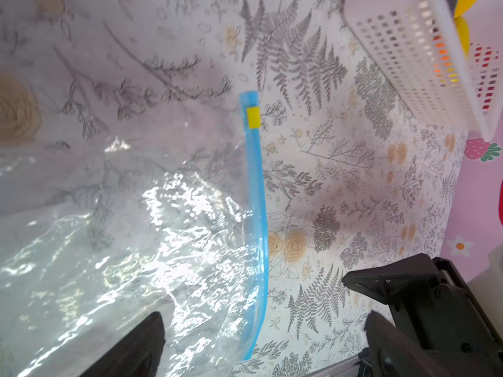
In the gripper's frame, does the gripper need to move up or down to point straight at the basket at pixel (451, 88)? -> The gripper should go up.
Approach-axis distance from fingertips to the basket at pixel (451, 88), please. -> Around 245 millimetres to go.
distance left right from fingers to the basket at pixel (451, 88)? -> Something like 243 millimetres to the right.
